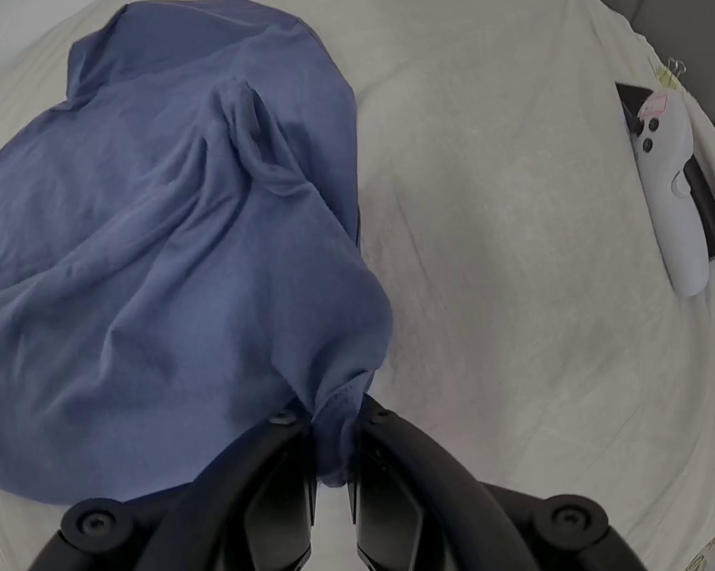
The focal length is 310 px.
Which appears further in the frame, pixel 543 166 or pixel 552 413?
pixel 543 166

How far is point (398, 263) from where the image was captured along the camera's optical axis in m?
0.136

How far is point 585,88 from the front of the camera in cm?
15.9

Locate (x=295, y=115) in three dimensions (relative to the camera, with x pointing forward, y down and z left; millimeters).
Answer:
(144, -88, 32)

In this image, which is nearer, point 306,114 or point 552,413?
point 552,413

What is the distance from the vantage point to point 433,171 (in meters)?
0.146

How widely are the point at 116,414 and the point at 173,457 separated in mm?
42

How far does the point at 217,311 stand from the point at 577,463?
0.184 m

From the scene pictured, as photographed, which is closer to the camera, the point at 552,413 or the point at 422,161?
the point at 552,413

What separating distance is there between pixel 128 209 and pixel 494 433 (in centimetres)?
21.2

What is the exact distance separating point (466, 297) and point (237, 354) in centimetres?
10.3

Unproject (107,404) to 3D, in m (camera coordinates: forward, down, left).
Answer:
(0.127, 0.069, 0.136)

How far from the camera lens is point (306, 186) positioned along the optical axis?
134 mm

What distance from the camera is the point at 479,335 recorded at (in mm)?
128

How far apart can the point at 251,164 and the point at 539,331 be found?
0.508 ft

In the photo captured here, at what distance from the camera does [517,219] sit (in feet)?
0.456

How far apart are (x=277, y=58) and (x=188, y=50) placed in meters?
0.080

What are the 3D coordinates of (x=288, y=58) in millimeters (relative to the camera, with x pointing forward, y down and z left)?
(159, -143, 42)

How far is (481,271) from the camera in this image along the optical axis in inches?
5.28

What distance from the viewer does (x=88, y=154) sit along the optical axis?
0.150 m

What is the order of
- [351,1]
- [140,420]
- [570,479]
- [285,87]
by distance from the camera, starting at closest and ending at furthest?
[570,479], [140,420], [285,87], [351,1]

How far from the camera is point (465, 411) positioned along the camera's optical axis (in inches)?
4.72

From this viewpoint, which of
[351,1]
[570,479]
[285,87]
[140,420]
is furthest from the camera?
[351,1]
